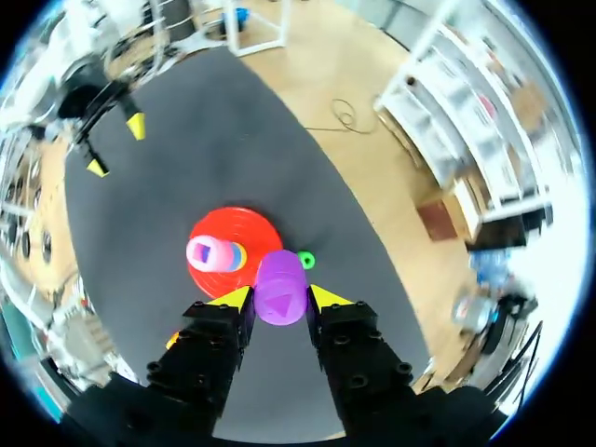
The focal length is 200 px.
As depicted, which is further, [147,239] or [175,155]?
[175,155]

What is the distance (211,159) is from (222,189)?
0.067 m

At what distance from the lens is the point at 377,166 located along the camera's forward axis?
118.9 cm

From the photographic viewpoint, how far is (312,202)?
0.361 metres

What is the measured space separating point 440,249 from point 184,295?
5.241 feet

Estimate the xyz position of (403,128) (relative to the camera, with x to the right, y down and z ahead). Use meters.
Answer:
(0.856, -0.660, 1.157)

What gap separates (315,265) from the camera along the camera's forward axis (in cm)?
34.5

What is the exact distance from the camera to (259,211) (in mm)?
350

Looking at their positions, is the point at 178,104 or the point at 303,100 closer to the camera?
the point at 178,104

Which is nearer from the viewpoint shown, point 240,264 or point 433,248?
point 240,264

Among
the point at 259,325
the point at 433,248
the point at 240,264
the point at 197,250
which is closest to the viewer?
the point at 197,250

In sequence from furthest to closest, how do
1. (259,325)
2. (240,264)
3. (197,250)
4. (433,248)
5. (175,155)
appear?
(433,248) > (175,155) > (259,325) > (240,264) > (197,250)

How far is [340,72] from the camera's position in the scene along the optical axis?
4.286 ft

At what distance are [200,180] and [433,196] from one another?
1.397m

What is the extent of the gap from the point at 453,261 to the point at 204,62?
6.397ft

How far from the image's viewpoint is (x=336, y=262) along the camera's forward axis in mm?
350

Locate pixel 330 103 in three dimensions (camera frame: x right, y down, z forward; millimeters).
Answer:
(310, -824, 1234)

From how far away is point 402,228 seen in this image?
1144 mm

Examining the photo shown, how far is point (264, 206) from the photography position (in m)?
0.352

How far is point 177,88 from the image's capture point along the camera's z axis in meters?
0.373

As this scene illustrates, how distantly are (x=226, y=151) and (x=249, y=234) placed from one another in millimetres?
172

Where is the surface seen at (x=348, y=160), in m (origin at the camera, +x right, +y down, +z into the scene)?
(0.390, -0.362, 1.174)

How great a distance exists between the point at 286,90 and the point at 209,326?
59.15 inches
